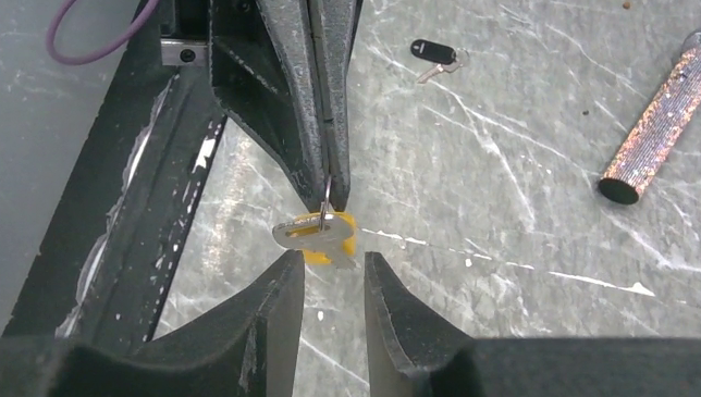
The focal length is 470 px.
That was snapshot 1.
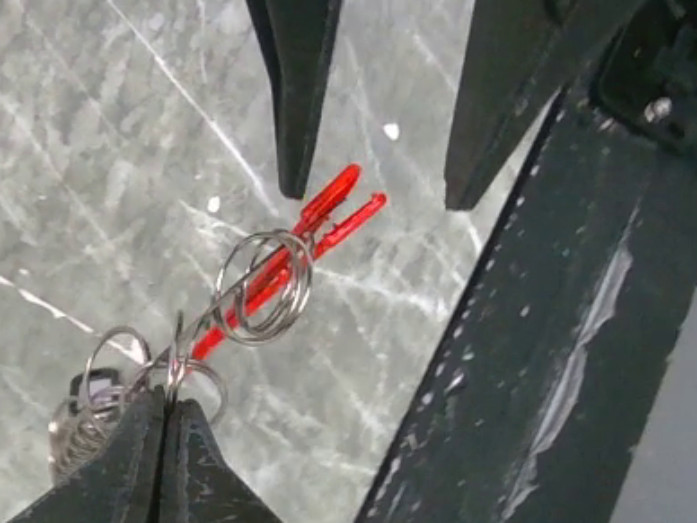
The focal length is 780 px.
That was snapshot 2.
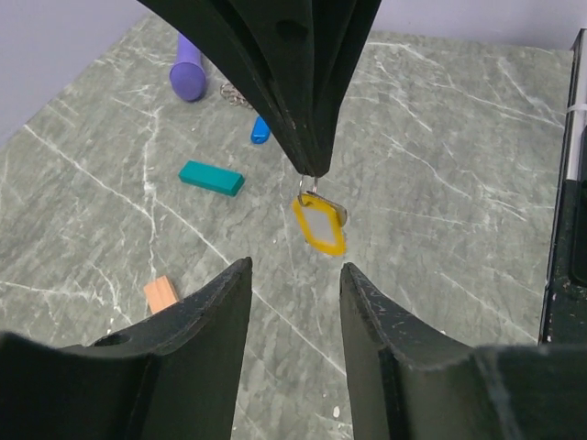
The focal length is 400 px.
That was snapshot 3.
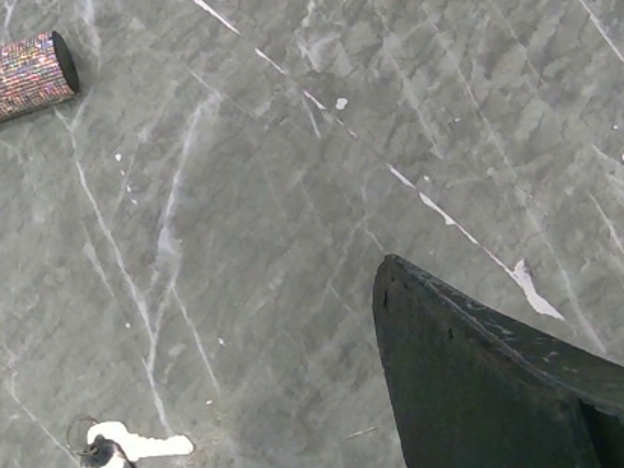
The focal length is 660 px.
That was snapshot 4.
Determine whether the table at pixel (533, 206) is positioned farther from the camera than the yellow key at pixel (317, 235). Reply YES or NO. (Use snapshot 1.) YES
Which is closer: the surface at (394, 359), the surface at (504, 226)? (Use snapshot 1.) the surface at (394, 359)
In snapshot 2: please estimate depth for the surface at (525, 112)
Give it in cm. 18.0 cm
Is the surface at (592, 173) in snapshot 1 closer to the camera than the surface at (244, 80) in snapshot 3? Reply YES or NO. NO
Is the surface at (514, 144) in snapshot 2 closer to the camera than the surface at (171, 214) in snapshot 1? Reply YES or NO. YES
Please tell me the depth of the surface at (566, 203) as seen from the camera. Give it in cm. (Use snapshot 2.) 45.3 cm
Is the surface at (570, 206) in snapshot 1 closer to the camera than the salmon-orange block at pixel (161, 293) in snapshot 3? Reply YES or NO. NO
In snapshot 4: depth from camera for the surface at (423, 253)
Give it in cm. 33.8 cm
